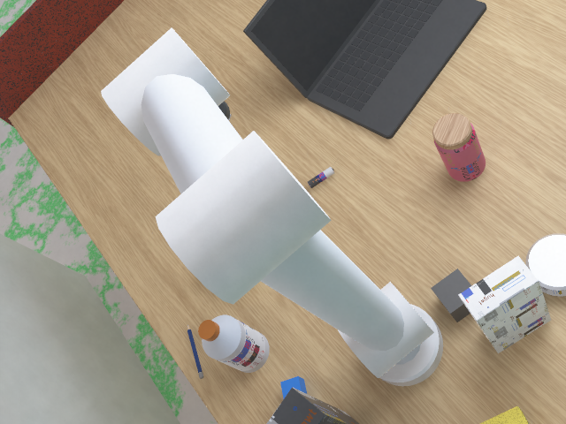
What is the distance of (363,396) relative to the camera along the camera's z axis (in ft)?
3.284

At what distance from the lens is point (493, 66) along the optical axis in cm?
114.0

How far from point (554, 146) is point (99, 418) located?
109.0 centimetres

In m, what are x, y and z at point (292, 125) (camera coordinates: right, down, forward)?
(0.018, -0.165, 1.274)

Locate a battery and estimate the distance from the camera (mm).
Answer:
[321,177], 1181 mm

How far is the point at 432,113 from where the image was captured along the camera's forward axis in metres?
1.154

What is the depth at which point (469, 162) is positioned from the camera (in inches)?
40.11

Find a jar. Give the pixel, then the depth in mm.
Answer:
(459, 147), 980 mm

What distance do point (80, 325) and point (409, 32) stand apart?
3.830 ft

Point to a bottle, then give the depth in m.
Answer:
(233, 343), 1.010 m

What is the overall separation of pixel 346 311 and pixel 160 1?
45.76 inches

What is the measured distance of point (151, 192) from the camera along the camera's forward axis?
1.358 m

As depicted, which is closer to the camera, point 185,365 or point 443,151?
point 443,151

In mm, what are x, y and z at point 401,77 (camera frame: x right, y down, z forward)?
(214, -243, 1197)

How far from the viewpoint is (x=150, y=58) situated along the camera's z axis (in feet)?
2.175

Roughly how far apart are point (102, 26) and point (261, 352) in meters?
0.999

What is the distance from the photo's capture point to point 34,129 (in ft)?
5.272

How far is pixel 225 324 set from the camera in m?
1.015

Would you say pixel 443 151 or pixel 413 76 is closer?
pixel 443 151

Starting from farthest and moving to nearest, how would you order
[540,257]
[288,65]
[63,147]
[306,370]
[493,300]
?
[63,147], [288,65], [306,370], [540,257], [493,300]

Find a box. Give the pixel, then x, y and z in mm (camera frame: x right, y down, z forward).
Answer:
(507, 304), at (272, 112, 807)
